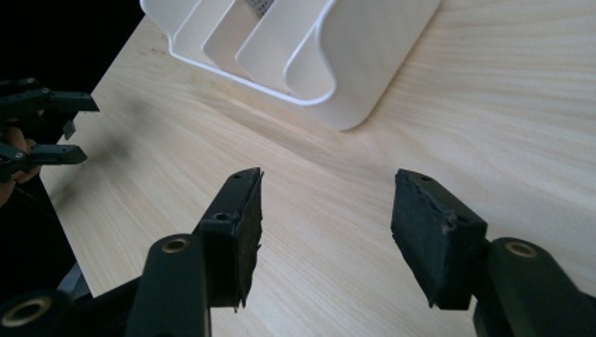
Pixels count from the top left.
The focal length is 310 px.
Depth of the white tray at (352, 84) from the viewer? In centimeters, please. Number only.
17.7

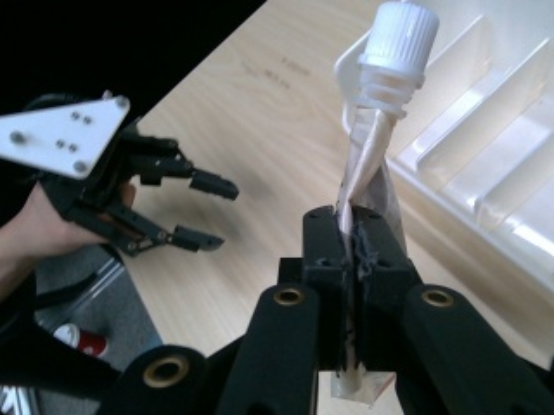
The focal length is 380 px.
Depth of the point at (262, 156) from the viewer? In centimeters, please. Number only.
39.2

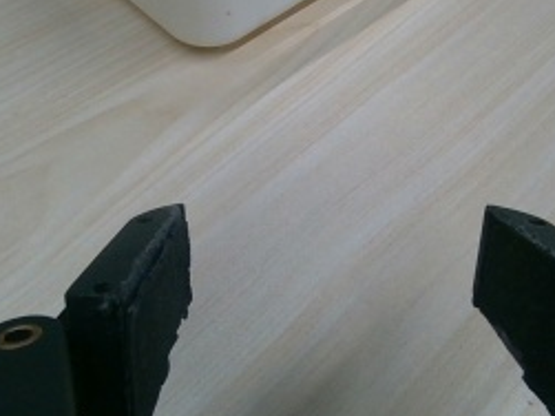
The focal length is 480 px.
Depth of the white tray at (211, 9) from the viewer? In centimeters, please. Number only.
19.0

